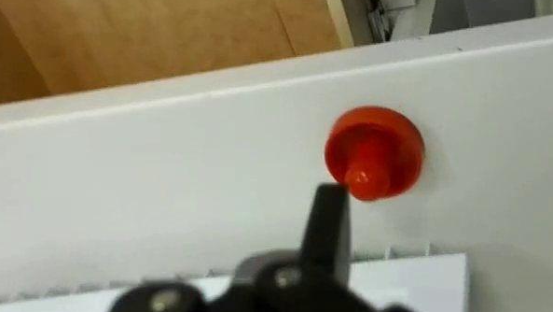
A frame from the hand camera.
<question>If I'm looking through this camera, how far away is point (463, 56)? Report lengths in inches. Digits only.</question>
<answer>18.0</answer>
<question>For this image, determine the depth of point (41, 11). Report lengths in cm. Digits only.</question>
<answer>74.2</answer>
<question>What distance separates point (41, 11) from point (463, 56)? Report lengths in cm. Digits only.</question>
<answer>46.5</answer>
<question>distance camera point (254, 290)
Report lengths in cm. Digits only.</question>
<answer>11.7</answer>
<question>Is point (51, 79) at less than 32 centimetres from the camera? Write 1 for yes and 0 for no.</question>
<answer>0</answer>
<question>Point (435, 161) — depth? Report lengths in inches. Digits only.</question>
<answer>20.5</answer>
